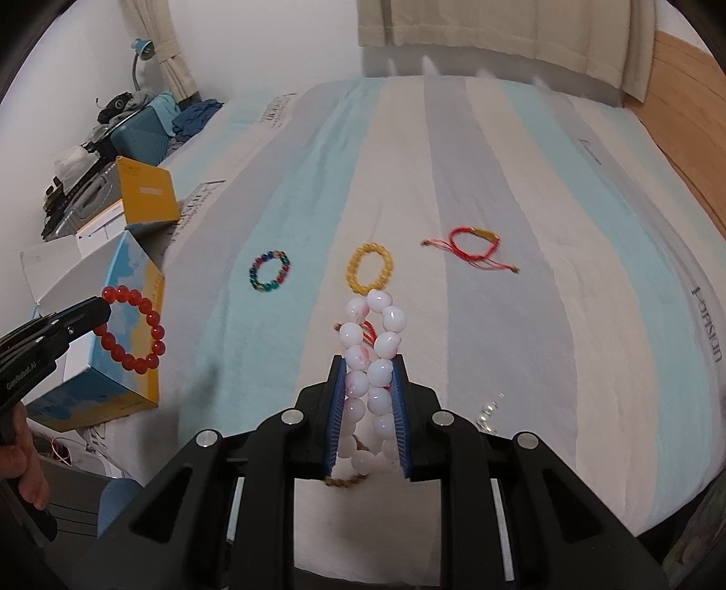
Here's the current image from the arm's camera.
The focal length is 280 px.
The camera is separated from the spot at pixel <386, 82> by 81.7 cm.
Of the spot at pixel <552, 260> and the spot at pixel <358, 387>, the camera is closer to the spot at pixel <358, 387>.
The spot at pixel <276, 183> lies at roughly 50.7 cm from the camera.
